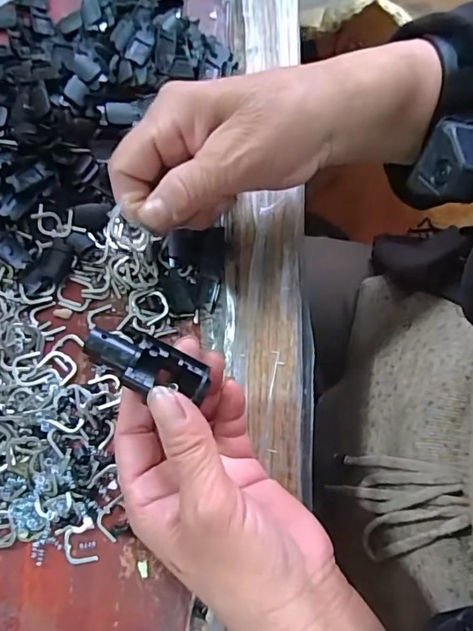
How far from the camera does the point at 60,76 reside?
0.964 feet

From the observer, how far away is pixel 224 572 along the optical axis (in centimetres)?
16.2

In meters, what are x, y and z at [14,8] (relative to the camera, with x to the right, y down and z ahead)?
(-0.145, -0.198, 0.335)

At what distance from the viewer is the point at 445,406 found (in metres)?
0.252

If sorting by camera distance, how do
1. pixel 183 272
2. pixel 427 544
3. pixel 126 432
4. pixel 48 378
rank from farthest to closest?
pixel 183 272
pixel 48 378
pixel 427 544
pixel 126 432

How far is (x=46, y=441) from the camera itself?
24.7cm

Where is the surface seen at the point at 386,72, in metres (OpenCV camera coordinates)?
(0.066, -0.106, 0.236)

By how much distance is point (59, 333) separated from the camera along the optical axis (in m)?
0.273

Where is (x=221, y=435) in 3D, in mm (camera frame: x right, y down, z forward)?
(-7, 57, 225)

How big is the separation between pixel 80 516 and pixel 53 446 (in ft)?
0.129

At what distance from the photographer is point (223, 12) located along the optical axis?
353 millimetres

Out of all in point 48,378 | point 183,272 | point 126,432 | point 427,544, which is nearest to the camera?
point 126,432

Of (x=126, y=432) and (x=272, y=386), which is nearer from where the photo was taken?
(x=126, y=432)

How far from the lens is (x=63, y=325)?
27.5 centimetres

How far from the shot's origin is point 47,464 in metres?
0.244

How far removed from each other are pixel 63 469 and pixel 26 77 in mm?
227

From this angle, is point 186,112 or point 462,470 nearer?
point 186,112

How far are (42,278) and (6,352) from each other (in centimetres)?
4.7

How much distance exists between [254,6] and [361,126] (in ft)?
0.501

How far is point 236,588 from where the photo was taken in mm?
163

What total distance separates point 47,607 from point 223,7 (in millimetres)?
385

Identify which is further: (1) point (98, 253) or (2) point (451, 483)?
(1) point (98, 253)

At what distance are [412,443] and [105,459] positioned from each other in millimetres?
163
